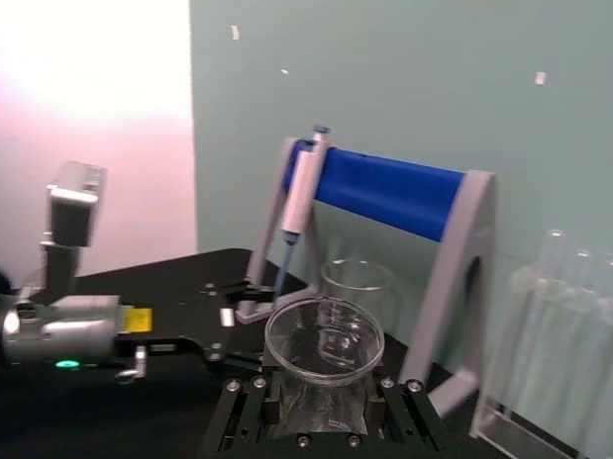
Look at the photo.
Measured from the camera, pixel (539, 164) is 0.391 m away.
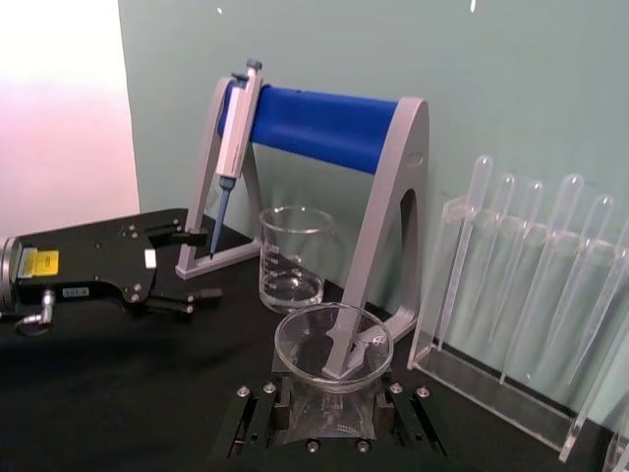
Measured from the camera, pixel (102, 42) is 0.868 m away.
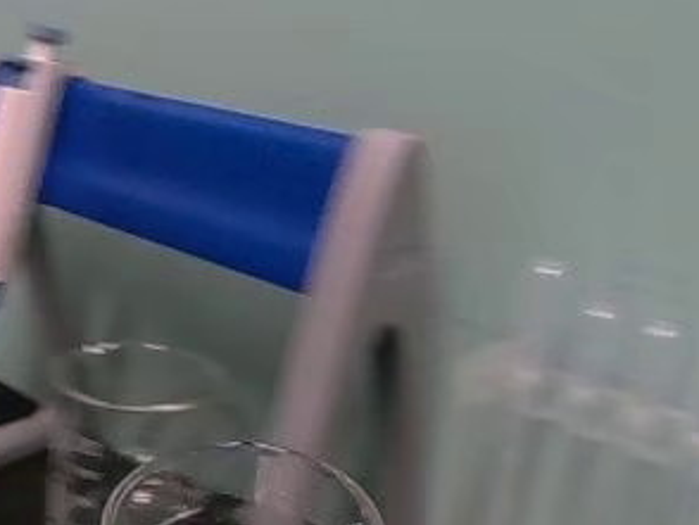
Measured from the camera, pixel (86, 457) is 0.474 m away.
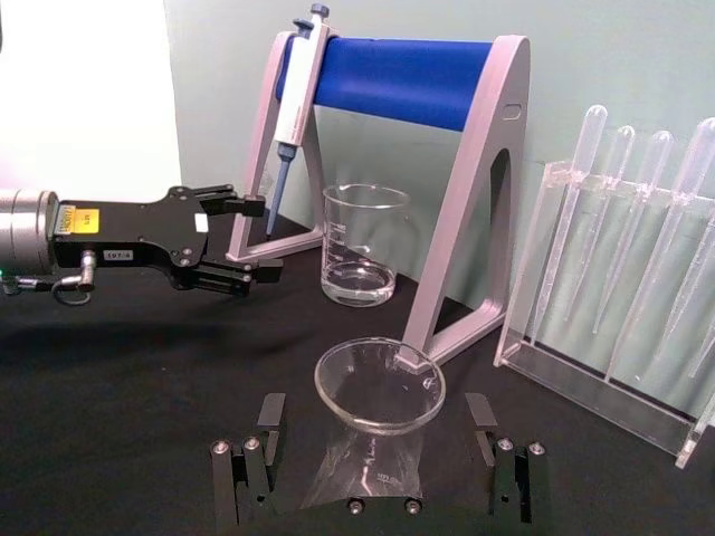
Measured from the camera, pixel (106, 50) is 0.852 m away.
